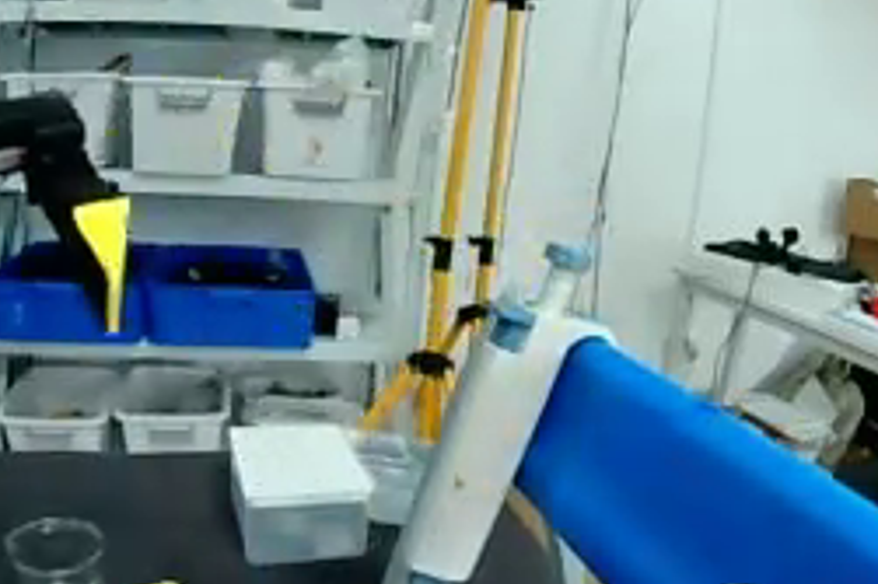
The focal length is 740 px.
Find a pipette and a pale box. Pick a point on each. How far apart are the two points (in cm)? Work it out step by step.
Pipette: pixel (459, 445), depth ≈ 28.6 cm
Pale box: pixel (306, 484), depth ≈ 57.2 cm
Difference across the image ≈ 14.2 cm
Depth difference = 57.2 - 28.6 = 28.6 cm
Total distance = sqrt(difference across the image^2 + depth difference^2) = sqrt(14.2^2 + 28.6^2) = 31.9 cm
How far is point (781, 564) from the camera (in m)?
0.17
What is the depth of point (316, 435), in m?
0.65
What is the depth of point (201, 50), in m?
1.96
